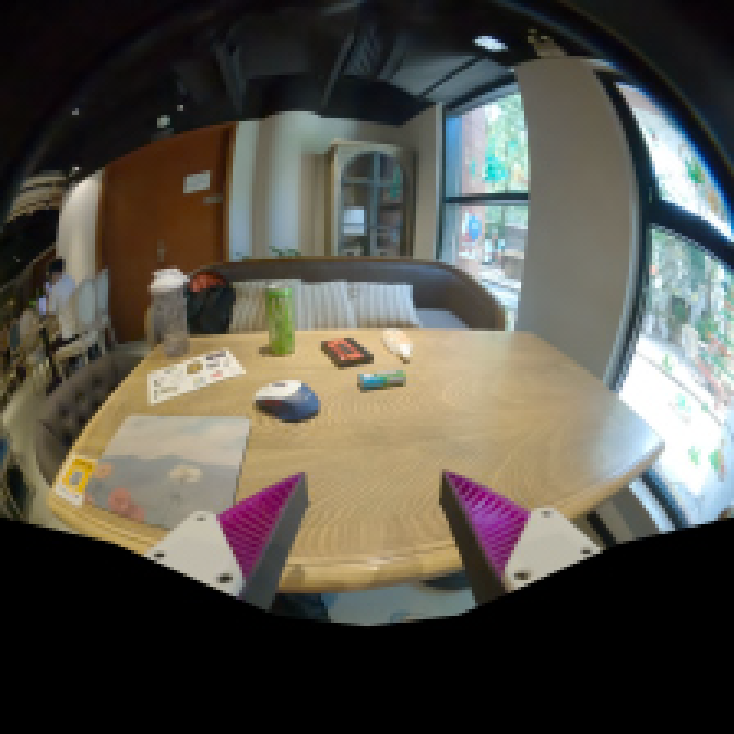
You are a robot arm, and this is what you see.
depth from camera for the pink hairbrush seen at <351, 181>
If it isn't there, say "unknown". unknown
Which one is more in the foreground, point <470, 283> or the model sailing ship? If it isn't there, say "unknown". unknown
Who's farther from the camera here, point <358, 601> or the small dark mouse? If it isn't there, say "unknown". Point <358, 601>, I'd say.
What distance separates the sofa seen at <329, 296> from the camera? If it isn't there, say "unknown". About 144.1 cm.
Checking: how far is the green bottle from my camera right now? If it isn't there, say "unknown". The camera is 58.3 cm from the green bottle.
